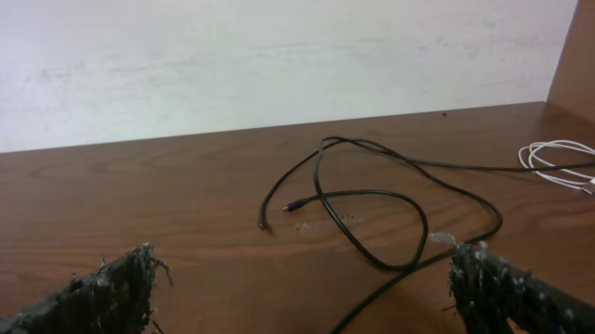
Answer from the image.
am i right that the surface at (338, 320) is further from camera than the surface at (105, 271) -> Yes.
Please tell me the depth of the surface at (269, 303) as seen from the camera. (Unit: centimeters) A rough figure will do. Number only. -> 27
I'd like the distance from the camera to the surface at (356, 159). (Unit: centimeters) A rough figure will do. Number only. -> 48
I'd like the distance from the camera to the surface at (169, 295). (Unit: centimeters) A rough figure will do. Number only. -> 29
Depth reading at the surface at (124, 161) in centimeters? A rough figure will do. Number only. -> 53
